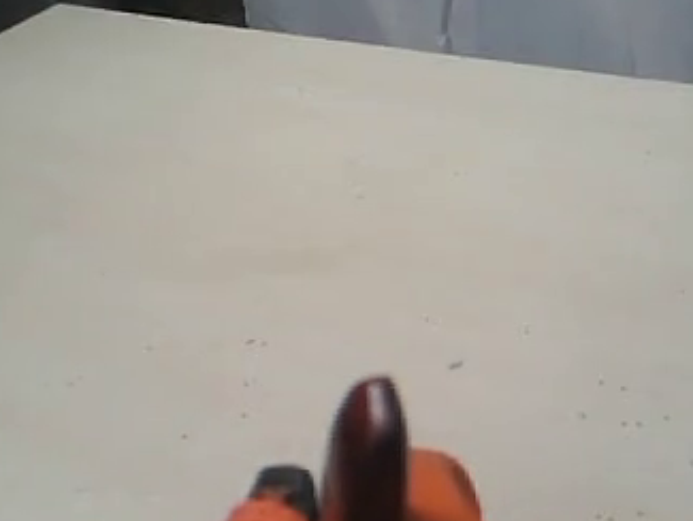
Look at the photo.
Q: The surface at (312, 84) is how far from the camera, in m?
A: Approx. 0.605 m
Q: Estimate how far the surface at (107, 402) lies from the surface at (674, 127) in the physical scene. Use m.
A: Approx. 0.287 m
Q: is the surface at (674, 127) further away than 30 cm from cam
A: Yes
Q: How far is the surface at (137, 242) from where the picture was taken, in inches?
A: Approx. 19.3 in
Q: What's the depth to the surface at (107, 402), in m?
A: Approx. 0.397 m
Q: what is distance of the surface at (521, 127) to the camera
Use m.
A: Approx. 0.520 m
